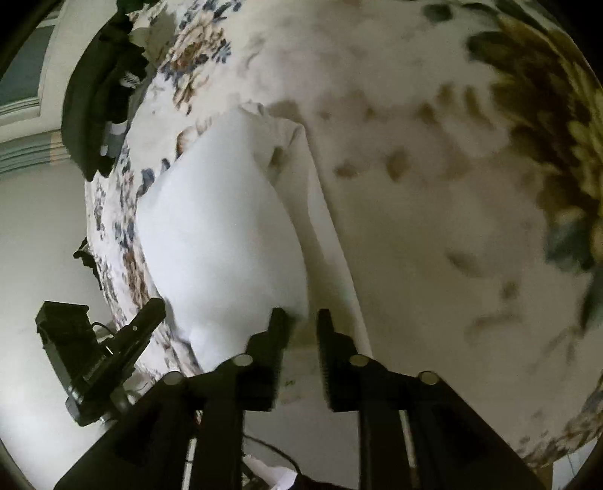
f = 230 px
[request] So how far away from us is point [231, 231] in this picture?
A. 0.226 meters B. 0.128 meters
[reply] B. 0.128 meters
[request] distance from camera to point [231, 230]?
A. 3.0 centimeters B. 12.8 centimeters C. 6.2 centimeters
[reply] B. 12.8 centimeters
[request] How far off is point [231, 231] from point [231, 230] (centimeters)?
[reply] 0.1 centimeters
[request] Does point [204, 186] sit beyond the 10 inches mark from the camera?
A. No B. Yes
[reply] A. No
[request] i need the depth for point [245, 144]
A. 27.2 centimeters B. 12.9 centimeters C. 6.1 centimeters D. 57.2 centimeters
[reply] B. 12.9 centimeters
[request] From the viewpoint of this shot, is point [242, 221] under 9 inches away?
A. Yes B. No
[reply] A. Yes
